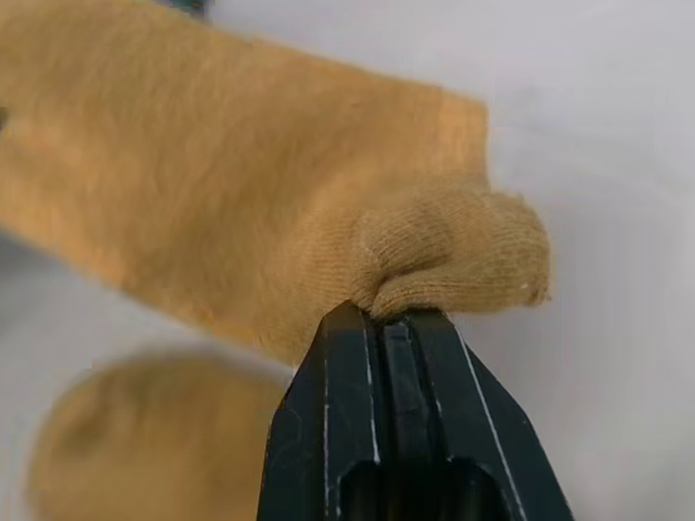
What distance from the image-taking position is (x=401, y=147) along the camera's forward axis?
13.2 cm

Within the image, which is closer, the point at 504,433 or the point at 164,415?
the point at 504,433

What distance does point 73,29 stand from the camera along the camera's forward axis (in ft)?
0.43

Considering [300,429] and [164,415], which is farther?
[164,415]

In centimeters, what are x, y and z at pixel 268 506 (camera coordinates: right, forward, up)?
(-0.9, 5.4, -2.7)

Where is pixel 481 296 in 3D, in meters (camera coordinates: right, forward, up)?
(0.023, 0.088, -0.006)

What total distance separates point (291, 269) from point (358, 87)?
0.201ft

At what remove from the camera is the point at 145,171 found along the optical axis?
0.394ft

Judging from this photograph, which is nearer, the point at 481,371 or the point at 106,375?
the point at 481,371

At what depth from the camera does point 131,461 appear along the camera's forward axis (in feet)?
0.46

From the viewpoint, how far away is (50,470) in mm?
146

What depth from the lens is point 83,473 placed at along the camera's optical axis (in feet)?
0.47

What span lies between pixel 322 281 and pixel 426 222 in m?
0.02

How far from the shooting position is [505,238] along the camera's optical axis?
0.09 m

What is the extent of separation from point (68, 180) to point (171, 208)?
1.14 inches

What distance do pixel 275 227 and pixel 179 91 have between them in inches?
2.00

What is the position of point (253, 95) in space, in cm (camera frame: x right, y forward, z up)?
(-2.5, 13.3, 4.5)

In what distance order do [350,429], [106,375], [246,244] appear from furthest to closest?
[106,375] → [246,244] → [350,429]

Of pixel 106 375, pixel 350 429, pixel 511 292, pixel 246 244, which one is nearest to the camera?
pixel 350 429

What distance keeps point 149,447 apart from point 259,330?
6.4 centimetres

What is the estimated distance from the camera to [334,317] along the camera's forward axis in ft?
0.26

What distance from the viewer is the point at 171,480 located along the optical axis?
0.14 m

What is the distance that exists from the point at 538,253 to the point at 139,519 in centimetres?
12.8
